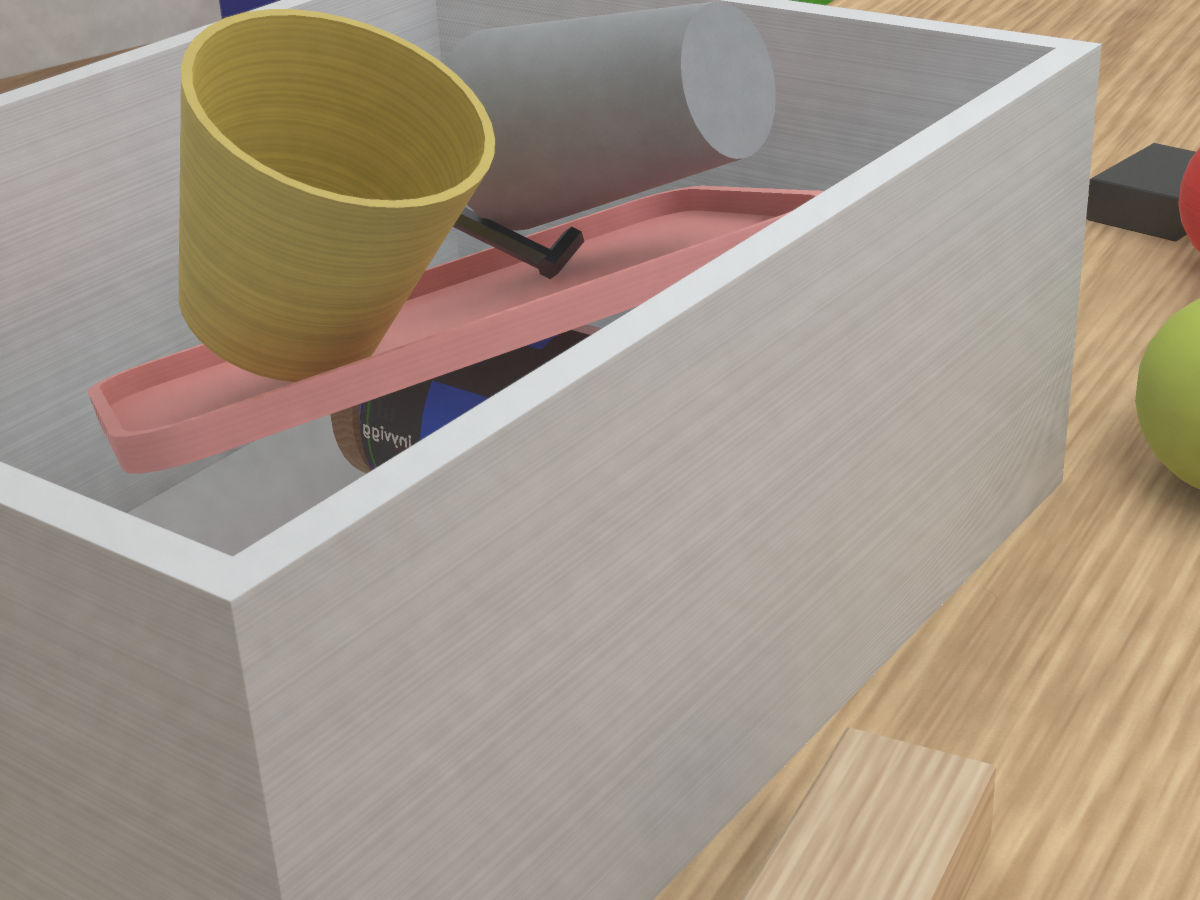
How far off is the cup at (613, 105) from whoever took this picture in cm? Return JSON.
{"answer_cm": 55.9}
the depth at the hex key at (522, 245) in cm? Return JSON.
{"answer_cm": 61.0}
Which of the two, the tray at (432, 313) or the surface at (691, 333), is further from the camera? Return JSON.
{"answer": "tray at (432, 313)"}
Determine whether the surface at (221, 770) is positioned farther from the camera than the surface at (374, 185). Return JSON.
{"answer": false}
camera to the surface at (400, 891) distance pls
Give it in cm. Return JSON.
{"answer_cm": 40.0}
Can you tell if the surface at (616, 41) is more than 30cm away from the camera? Return JSON.
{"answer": true}
